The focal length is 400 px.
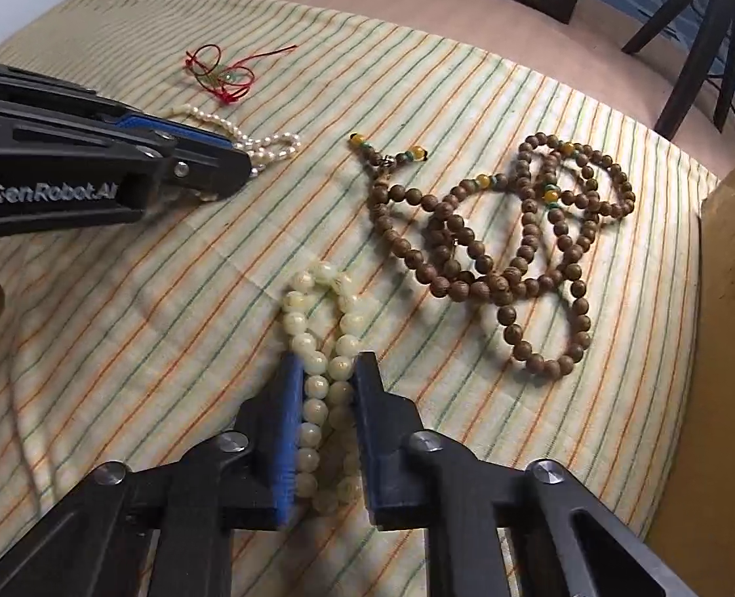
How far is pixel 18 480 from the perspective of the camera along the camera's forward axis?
0.094 metres

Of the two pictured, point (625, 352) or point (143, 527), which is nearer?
point (143, 527)

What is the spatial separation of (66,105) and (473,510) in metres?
0.163

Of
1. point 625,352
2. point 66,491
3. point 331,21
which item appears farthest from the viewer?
point 331,21

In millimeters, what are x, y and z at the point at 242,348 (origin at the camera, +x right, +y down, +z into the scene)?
(-40, 16, 124)

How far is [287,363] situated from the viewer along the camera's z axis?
4.44 inches

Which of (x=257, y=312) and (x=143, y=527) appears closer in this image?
(x=143, y=527)

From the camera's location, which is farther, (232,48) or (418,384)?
(232,48)

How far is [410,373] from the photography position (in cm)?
12.4

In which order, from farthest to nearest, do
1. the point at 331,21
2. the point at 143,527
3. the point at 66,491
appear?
the point at 331,21 > the point at 66,491 > the point at 143,527

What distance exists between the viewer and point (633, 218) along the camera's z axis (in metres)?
0.162

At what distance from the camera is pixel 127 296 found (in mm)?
127

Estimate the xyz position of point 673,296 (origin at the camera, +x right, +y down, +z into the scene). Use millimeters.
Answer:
(141, 3, 146)

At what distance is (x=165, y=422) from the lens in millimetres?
112

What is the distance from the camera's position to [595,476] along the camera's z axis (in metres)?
0.113

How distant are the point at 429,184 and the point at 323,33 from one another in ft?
0.423

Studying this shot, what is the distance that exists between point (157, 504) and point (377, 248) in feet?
0.354

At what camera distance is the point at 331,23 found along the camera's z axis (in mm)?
205

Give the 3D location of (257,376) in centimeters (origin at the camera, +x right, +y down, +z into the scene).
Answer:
(-3.4, 2.4, 12.1)

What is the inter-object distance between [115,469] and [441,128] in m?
0.178

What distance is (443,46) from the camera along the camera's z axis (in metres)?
0.204

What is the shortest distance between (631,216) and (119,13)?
0.371 meters

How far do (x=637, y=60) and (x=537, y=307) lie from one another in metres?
0.302
